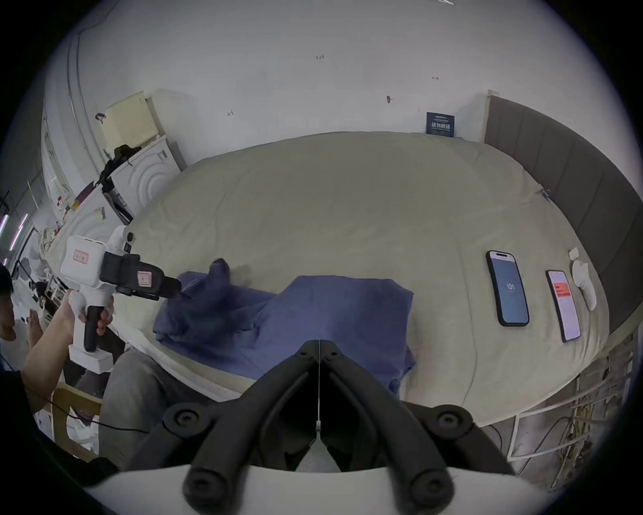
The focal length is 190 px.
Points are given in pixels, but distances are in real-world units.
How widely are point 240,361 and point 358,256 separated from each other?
249 mm

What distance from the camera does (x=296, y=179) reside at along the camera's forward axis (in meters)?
0.546

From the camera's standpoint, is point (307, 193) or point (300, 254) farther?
point (307, 193)

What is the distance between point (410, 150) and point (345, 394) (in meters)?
0.797

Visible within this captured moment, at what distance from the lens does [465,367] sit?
17.9cm

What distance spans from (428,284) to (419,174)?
373mm

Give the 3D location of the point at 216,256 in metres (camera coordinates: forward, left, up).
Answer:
(0.381, 0.232, 0.003)

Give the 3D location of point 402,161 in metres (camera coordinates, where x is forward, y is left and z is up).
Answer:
(0.547, -0.269, 0.323)

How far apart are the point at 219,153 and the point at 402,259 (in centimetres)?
148.2

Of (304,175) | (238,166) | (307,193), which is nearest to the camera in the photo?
(307,193)

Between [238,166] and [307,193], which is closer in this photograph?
[307,193]

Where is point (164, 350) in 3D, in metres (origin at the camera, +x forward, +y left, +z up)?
(0.264, 0.314, -0.184)

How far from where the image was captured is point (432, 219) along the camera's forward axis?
35.1 centimetres

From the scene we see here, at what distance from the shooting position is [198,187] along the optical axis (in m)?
0.716

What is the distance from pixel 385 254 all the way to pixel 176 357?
42.8 cm

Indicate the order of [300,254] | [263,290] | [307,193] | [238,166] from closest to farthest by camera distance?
[263,290], [300,254], [307,193], [238,166]

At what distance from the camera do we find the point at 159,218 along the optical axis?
2.009 feet

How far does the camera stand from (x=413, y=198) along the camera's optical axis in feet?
1.318

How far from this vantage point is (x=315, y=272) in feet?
1.038

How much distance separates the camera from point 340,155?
2.103ft

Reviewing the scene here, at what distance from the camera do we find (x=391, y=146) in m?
0.662

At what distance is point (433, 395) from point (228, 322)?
302 millimetres

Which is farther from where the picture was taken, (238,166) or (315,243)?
(238,166)
